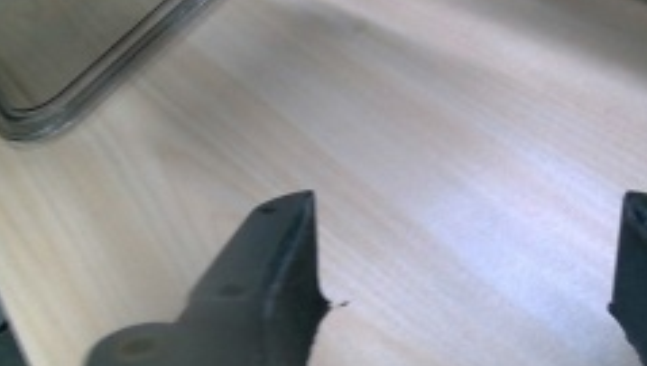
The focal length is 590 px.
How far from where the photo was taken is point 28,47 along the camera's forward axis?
0.30 m

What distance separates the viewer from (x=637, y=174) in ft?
0.45

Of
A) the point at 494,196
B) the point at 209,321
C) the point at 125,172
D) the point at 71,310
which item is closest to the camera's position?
the point at 209,321

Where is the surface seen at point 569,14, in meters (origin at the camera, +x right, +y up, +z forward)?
(0.075, 0.051, 0.170)

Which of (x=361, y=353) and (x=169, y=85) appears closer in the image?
(x=361, y=353)

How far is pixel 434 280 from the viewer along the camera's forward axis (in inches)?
5.76

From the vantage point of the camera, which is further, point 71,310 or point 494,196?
point 71,310

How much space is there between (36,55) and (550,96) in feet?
0.77

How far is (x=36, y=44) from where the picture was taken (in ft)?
0.97

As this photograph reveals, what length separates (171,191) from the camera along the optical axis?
20.7 centimetres

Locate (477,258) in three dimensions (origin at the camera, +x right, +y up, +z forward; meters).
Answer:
(0.039, -0.019, 0.144)

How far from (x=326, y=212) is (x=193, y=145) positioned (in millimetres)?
65

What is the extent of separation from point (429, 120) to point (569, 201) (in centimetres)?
5.1

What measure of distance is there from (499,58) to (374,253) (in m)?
0.07

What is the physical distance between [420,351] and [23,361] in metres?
0.23

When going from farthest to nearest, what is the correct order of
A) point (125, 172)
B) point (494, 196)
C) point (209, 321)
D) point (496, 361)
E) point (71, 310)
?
point (125, 172) → point (71, 310) → point (494, 196) → point (496, 361) → point (209, 321)

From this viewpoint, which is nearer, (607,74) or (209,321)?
(209,321)

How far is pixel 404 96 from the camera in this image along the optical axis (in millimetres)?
183

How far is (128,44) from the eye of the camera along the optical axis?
25.5 centimetres

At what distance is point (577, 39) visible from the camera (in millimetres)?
164

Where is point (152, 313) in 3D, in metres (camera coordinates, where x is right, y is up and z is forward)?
(-0.049, -0.039, 0.182)

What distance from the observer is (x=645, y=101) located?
0.473ft

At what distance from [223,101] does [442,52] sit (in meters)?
0.08
